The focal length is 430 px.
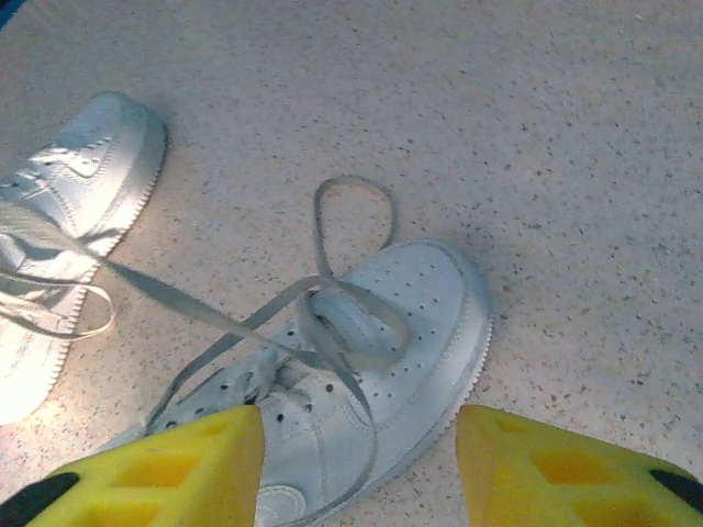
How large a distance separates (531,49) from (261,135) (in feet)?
0.72

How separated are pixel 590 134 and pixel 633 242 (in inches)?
3.10

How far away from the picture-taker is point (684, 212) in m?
0.24

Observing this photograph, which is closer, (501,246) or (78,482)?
(78,482)

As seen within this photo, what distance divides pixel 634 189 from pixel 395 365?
18.7 centimetres

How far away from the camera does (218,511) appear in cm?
6.7

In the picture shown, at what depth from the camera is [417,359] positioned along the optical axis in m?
0.20

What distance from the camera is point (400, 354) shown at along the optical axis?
0.649 feet

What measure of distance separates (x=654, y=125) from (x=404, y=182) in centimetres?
16.0

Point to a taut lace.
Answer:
(165, 291)

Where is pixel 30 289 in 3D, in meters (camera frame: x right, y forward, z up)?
(-0.226, 0.298, -0.015)

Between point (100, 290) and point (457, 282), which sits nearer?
point (457, 282)

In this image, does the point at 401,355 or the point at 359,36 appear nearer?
the point at 401,355

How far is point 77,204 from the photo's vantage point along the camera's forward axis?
12.55 inches

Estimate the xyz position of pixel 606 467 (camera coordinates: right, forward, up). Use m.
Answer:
(0.038, 0.065, -0.030)

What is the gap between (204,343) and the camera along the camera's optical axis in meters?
0.30

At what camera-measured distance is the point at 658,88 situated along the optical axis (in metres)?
0.28

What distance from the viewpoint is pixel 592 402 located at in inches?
8.85
